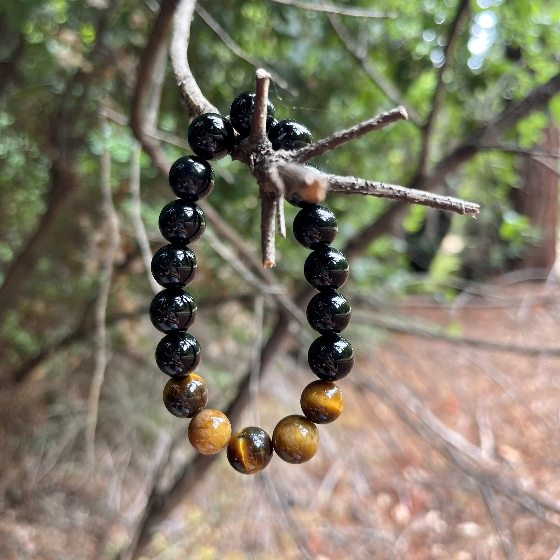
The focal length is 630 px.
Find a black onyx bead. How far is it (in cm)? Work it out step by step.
Position in the image: (330, 357)
Edge pixels: (321, 336), (340, 378)
Apparent size = √((340 - 321)² + (378 - 336)²) = 46 px
Real size ≈ 1.0 cm
Distance = focal length × real size / apparent size = 630 × 1.0 / 46 = 13.7 cm
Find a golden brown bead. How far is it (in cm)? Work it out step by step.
Position in the image: (295, 439)
Edge pixels: (291, 414), (299, 462)
Apparent size = √((299 - 291)² + (462 - 414)²) = 49 px
Real size ≈ 1.1 cm
Distance = focal length × real size / apparent size = 630 × 1.1 / 49 = 14.1 cm
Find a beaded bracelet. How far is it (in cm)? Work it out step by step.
Position in the image: (183, 304)
Edge pixels: (236, 97), (264, 467)
Apparent size = √((264 - 236)² + (467 - 97)²) = 371 px
Real size ≈ 8.0 cm
Distance = focal length × real size / apparent size = 630 × 8.0 / 371 = 13.6 cm
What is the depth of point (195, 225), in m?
0.132
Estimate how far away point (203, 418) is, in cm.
14.0
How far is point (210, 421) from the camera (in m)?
0.139
